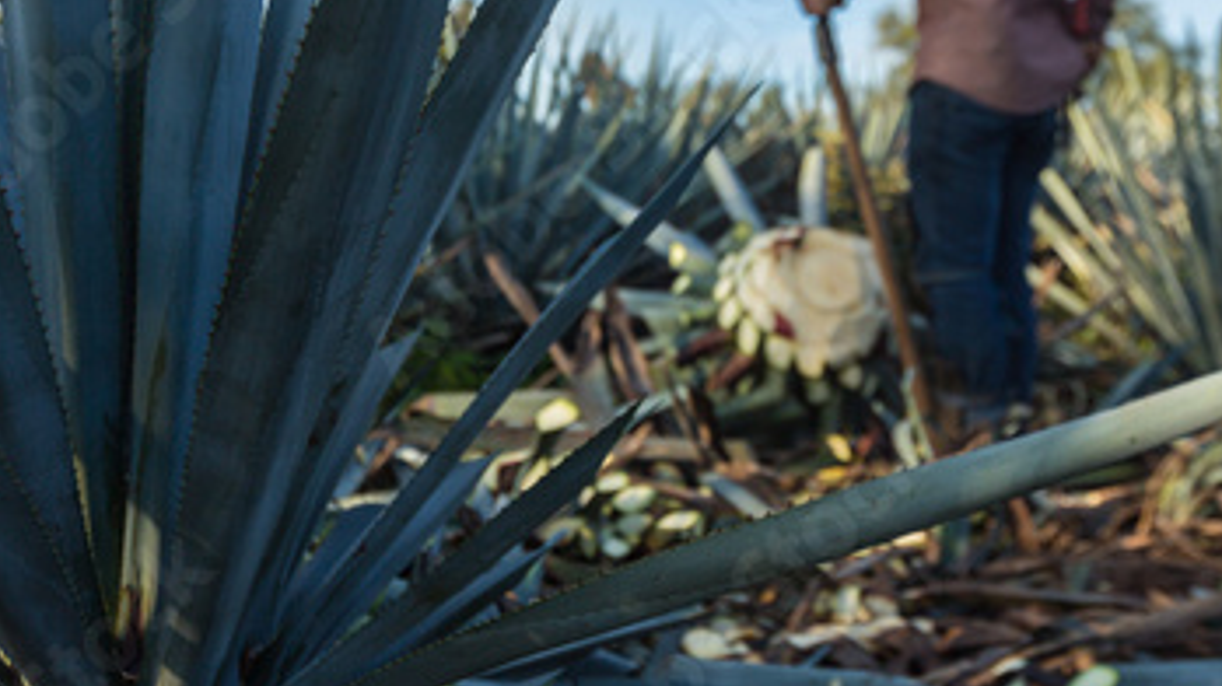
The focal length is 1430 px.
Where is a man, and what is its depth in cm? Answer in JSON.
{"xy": [978, 33], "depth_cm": 317.6}
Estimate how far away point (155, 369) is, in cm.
149.6
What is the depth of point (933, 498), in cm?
128.0
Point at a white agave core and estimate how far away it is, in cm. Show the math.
Position in the image: (810, 295)
Edge pixels: (737, 253), (873, 341)
Apparent size = sqrt((873 - 737)^2 + (341 - 253)^2) = 162 px
Actual size: about 34.6 cm
Distance = focal length * actual size / apparent size = 1430 * 34.6 / 162 = 305.4 cm
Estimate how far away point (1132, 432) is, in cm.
125.6
